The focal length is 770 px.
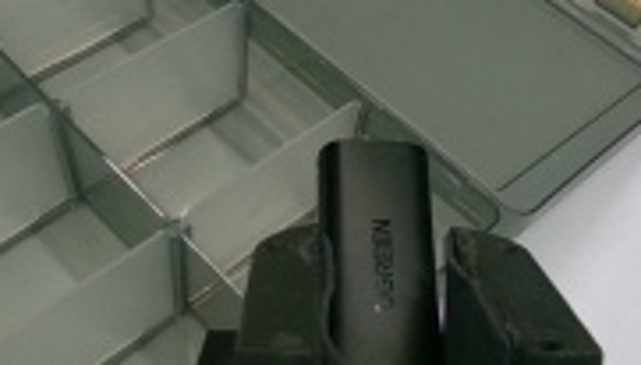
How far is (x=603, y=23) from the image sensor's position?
295mm

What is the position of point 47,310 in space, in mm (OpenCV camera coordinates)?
(-57, 27, 160)

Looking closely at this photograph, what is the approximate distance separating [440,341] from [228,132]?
168 mm

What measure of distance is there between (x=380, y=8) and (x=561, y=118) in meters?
0.076

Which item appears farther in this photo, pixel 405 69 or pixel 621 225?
pixel 405 69

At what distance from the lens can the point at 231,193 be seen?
18.9 cm

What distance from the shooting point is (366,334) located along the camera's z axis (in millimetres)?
88

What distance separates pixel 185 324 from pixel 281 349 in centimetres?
14.1

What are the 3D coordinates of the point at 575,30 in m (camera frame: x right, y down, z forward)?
(0.094, -0.056, 0.290)

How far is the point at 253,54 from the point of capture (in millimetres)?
240

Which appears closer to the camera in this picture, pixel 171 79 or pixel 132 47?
pixel 171 79

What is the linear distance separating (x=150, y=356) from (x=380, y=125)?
0.086m

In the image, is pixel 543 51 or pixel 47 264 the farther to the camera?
pixel 543 51

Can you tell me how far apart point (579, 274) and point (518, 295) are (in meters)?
0.161

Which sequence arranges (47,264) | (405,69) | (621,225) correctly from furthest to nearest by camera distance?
(405,69) > (621,225) > (47,264)

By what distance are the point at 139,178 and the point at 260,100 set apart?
48 mm

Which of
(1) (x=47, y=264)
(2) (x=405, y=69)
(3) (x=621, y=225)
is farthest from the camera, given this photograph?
(2) (x=405, y=69)

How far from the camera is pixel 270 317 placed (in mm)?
77

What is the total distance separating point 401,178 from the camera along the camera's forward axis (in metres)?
0.102

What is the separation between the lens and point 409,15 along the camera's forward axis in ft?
0.931

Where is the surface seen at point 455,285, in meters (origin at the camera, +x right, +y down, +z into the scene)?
(0.016, 0.012, 0.089)

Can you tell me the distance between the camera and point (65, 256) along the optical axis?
0.216 meters

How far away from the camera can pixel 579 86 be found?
10.63 inches
